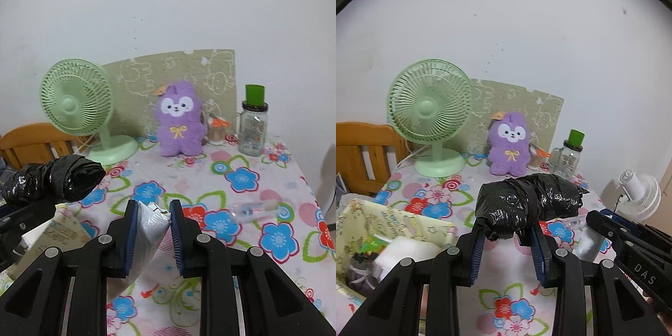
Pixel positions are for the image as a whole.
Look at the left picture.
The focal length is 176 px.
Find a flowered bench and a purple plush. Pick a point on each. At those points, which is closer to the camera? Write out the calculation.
Flowered bench: at (275, 242), depth ≈ 21.6 cm
Purple plush: at (178, 120), depth ≈ 45.5 cm
Compare the depths: 21.6 < 45.5
Closer to the camera: flowered bench
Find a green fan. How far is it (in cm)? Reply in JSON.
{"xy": [78, 108], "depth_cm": 38.2}
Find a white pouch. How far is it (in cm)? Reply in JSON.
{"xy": [150, 234], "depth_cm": 10.7}
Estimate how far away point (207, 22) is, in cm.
37.5
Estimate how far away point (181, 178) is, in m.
0.409
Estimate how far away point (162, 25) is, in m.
0.413
